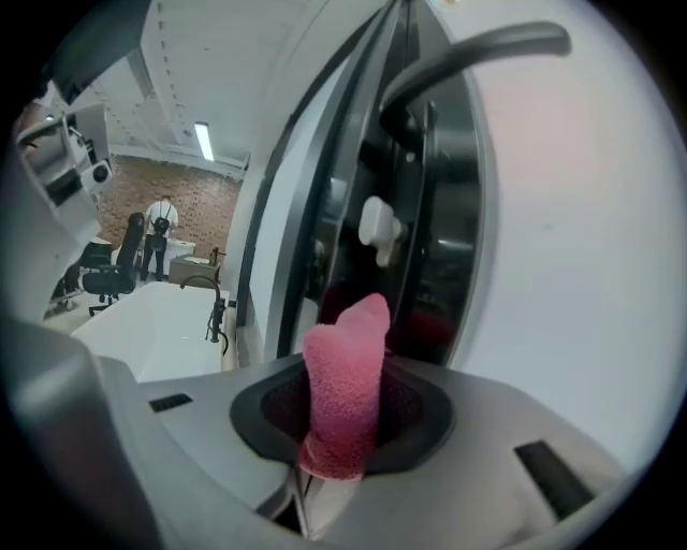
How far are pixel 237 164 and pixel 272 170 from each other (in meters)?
1.94

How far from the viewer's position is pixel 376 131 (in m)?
0.13

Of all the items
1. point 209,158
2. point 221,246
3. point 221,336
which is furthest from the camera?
point 221,246

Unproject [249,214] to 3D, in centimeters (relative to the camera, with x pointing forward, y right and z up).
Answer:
(208.2, -137.2, 80.4)

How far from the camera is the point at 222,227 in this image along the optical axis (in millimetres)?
2724

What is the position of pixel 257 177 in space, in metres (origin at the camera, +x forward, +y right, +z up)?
(2.024, -1.284, 1.351)

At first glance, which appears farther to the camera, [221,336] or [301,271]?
[221,336]

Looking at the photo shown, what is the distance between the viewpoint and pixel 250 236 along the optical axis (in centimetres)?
143.9

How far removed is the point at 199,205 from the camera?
237.2 cm

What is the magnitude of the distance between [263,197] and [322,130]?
5.105 ft

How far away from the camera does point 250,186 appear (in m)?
2.01

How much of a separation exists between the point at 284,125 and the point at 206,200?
2204 mm

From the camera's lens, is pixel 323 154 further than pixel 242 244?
No

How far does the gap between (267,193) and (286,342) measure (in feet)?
5.38

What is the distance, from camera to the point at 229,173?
2512mm

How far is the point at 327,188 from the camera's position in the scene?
6.26 inches

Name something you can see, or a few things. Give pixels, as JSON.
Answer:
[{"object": "door", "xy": [585, 280]}, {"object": "white latch", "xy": [378, 227]}, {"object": "handle", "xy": [473, 52]}]

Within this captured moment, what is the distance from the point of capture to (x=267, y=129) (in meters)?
1.59
